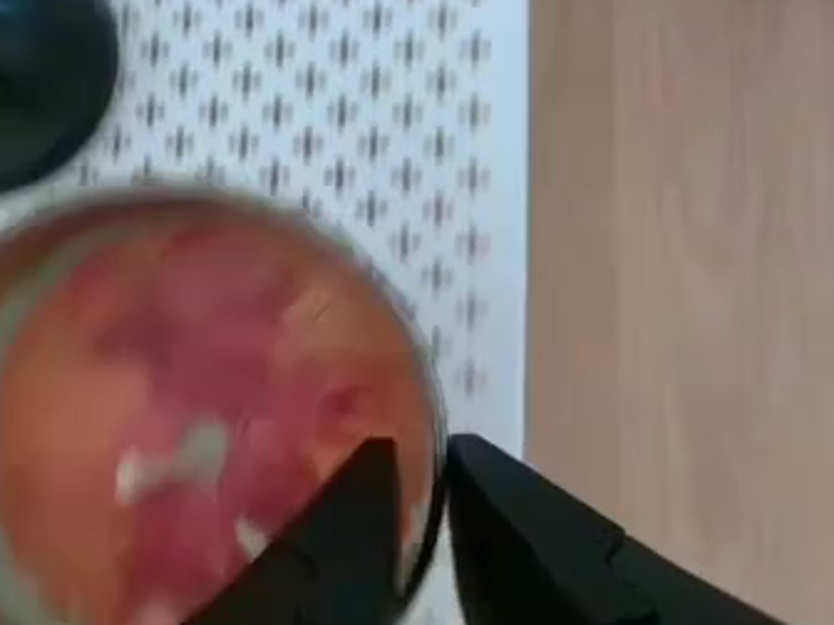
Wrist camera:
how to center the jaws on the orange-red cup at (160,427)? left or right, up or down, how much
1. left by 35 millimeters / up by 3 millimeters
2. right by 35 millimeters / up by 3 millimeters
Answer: 1
